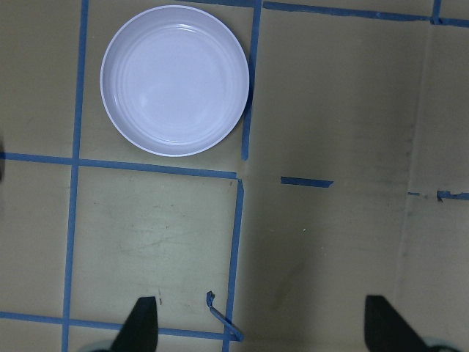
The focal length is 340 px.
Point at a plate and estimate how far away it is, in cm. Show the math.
Position in the image: (174, 72)
Opposite edges: (100, 80), (248, 80)
Apparent size = 248 − 100 = 148 px
Actual size ≈ 20.0 cm
Distance from the camera = focal length × actual size ÷ apparent size = 340 × 20.0 ÷ 148 = 45.9 cm
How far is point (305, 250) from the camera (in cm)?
49.6
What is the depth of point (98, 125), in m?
0.485
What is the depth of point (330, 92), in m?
0.478
